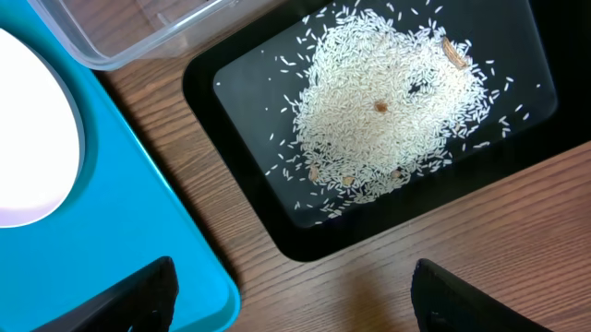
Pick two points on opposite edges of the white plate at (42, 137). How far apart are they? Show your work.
True span ≈ 14.6 cm
Edge pixels: (42, 59), (42, 218)
Span in the image = 218 - 59 = 159 px
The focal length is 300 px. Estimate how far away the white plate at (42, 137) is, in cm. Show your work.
Distance from the camera = focal length · true span / span in the image = 300 · 14.6 / 159 = 27.5 cm
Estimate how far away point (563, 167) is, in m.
0.266
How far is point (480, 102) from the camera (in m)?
0.253
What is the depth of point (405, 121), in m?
0.259
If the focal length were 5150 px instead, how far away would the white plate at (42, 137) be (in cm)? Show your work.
Distance from the camera = focal length · true span / span in the image = 5150 · 14.6 / 159 = 472.9 cm
